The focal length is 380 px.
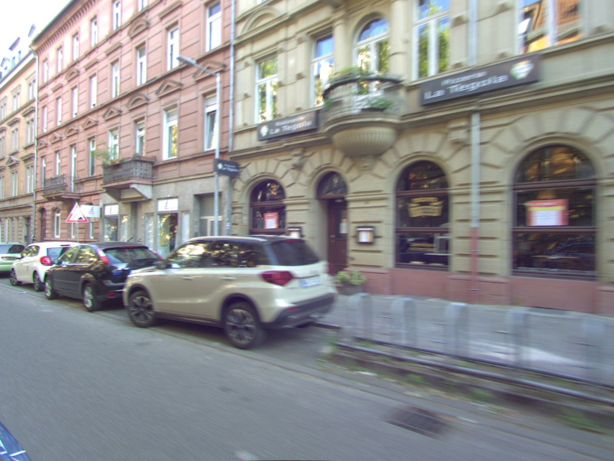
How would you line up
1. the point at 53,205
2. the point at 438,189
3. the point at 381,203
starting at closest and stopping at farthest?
the point at 381,203 < the point at 438,189 < the point at 53,205

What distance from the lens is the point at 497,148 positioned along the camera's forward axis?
26.9 feet

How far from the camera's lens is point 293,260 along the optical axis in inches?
217

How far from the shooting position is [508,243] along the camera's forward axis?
8.19m

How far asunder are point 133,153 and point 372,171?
13254 millimetres

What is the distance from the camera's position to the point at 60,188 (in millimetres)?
23944

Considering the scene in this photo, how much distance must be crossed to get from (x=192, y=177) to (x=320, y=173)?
612 cm

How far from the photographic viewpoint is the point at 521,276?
8.13 m

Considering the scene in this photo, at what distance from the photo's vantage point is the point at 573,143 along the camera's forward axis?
7.70m

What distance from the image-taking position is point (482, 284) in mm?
8279

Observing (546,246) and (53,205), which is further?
(53,205)

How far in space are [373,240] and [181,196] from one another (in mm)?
8872

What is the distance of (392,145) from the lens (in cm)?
964

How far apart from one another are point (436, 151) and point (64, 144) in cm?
2418

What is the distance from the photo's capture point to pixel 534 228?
8.07 metres

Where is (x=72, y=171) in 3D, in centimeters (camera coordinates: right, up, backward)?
(-1473, 360, -2345)

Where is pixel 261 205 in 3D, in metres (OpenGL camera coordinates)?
(-1.56, 0.84, -13.14)

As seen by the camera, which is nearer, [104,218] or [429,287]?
[429,287]

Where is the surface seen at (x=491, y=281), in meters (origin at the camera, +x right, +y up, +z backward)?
(3.85, -1.03, -8.18)

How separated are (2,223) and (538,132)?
1545 inches

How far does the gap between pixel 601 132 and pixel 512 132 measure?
56.5 inches

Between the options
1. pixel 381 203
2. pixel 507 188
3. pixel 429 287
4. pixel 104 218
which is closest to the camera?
pixel 507 188

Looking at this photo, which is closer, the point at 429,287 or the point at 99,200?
the point at 429,287
